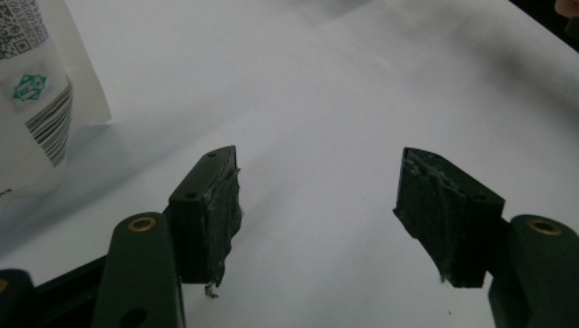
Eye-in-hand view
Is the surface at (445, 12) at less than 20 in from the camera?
Yes

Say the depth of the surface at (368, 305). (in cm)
14.7 cm

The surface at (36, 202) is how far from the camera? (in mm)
122 mm

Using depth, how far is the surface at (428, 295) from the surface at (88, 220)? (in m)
0.171 m

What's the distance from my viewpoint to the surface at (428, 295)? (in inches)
6.3 in

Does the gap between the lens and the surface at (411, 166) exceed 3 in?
Yes

